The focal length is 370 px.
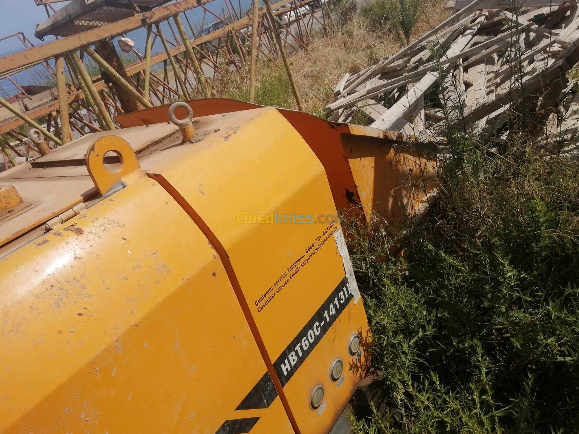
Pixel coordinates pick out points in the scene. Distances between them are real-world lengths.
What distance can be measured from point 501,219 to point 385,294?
0.91m

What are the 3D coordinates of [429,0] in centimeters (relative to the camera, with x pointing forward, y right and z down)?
(990, 373, -577)

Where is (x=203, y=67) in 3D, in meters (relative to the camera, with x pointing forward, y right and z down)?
(11.95, -2.76, -4.81)

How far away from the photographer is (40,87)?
1051 centimetres

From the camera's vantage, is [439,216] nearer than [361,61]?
Yes

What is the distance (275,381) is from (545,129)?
279 centimetres

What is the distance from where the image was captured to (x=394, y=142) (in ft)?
7.78

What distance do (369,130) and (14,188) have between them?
1690 millimetres

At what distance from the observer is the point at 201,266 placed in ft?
3.54

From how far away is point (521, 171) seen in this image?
8.32ft

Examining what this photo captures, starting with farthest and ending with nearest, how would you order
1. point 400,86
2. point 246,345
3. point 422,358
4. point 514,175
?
point 400,86 → point 514,175 → point 422,358 → point 246,345

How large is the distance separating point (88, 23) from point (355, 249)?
5690mm

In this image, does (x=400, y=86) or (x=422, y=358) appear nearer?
(x=422, y=358)

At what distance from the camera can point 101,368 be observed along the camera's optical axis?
0.89 metres

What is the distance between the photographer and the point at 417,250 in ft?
8.23

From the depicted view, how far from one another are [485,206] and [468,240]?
26 cm

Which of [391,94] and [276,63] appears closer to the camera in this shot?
[391,94]

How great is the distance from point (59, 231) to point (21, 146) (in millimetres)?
12540

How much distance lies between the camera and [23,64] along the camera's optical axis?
13.6 ft

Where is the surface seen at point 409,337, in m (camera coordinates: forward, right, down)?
(2.11, 0.68, 0.69)

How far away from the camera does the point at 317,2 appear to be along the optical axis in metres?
15.2

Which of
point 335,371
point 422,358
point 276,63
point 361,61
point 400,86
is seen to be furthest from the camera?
point 276,63

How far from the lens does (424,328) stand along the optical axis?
7.17ft
